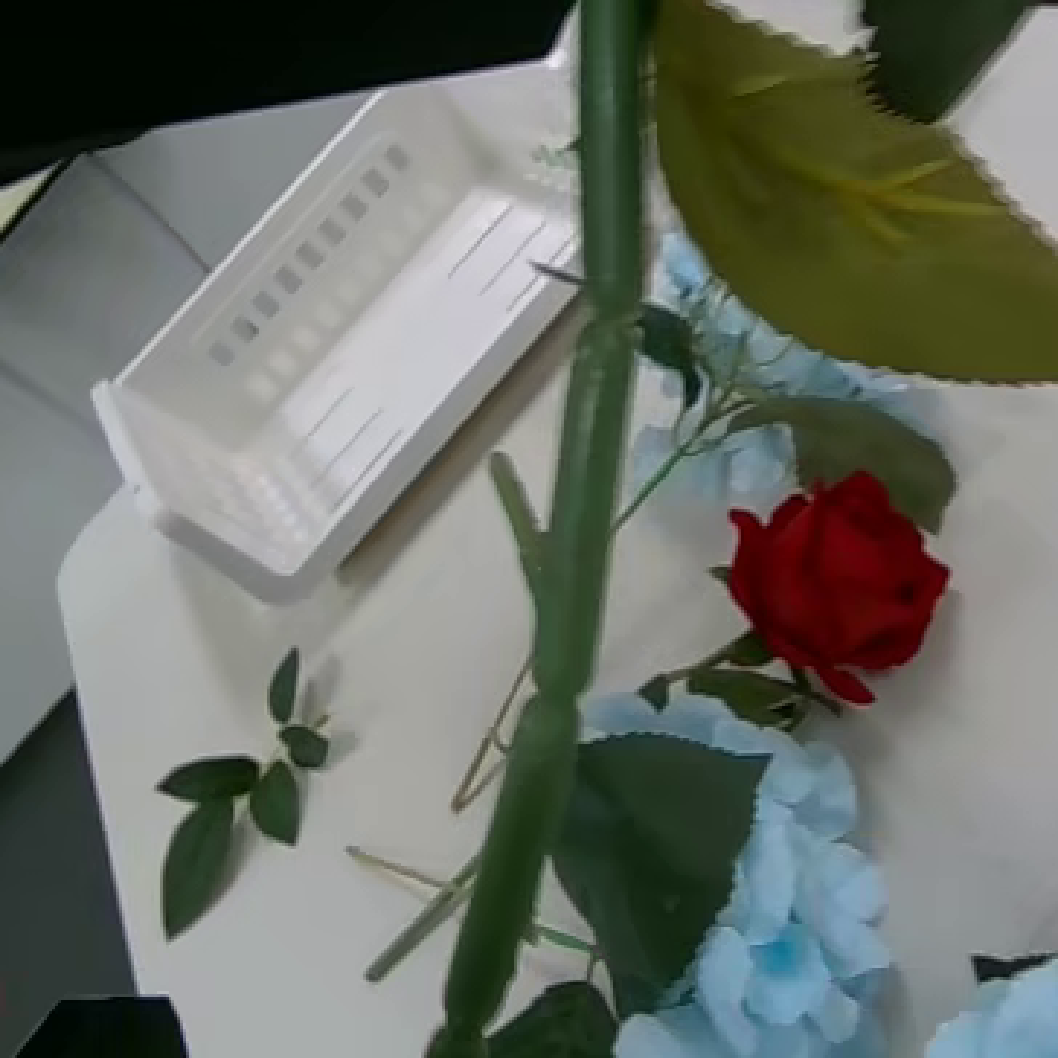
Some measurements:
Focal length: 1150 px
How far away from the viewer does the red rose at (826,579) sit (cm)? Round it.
42cm
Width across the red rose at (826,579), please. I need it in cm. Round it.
7cm
